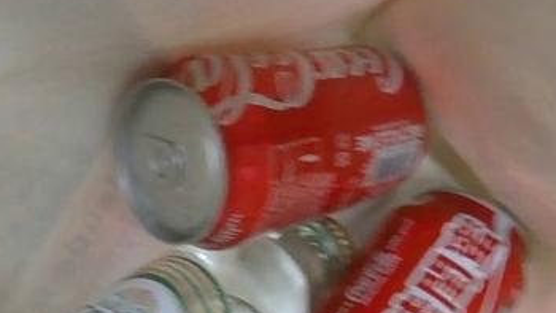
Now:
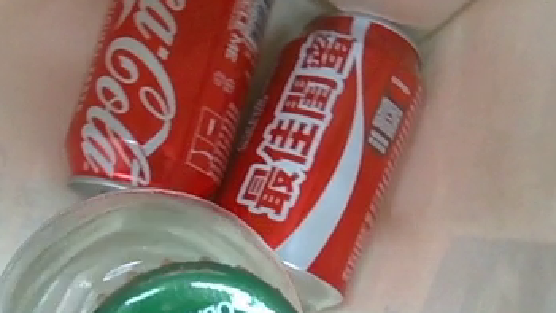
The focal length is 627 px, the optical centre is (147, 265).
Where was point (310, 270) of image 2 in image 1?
out of view
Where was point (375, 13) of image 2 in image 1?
[522, 225]
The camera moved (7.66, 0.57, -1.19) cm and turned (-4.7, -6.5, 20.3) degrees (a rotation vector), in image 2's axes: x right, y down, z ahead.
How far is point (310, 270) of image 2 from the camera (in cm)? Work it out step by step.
Same point in image 1: out of view, so can't triangulate
Depth by eye: about 23.8 cm
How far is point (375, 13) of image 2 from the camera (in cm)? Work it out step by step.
Same point in image 1: (522, 225)
Lens distortion: small
With the camera's turn undone = (522, 225) rotated by (4.7, 6.5, -20.3) degrees = (581, 15)
Shift in x = 581 - 375 = 206 px
Pixels from centre = 581 - 147 = 434 px
Depth = (focal length * move right - pixels from centre * move ahead) / shift = (627 * 7.66 - 434 * (-1.19)) / 206 = (4802.82 - (-516.46)) / 206 = 5319.28 / 206 = 25.8 cm
